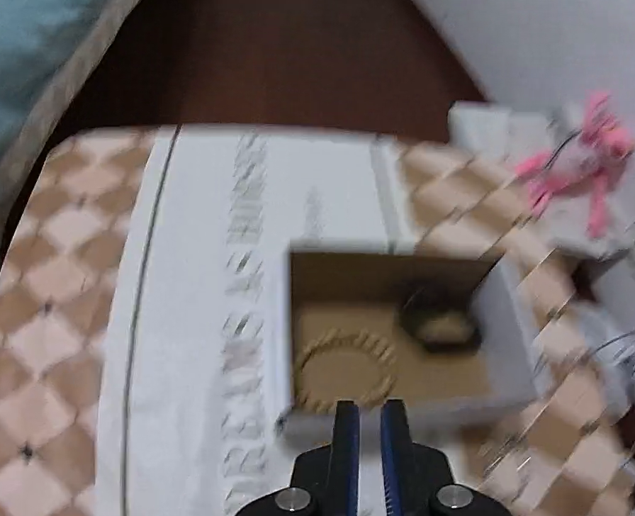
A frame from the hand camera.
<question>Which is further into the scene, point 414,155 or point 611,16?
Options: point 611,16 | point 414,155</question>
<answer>point 611,16</answer>
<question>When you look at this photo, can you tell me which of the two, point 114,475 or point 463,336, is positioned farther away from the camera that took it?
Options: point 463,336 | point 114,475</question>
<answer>point 463,336</answer>
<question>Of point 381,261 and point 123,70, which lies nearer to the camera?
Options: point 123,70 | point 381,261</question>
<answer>point 381,261</answer>
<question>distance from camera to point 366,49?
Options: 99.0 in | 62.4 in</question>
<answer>62.4 in</answer>
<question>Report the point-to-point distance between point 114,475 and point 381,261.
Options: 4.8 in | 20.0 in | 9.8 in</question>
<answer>9.8 in</answer>
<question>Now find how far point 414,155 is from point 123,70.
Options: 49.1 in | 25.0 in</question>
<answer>49.1 in</answer>
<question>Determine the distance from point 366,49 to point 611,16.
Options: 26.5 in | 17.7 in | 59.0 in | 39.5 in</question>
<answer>39.5 in</answer>
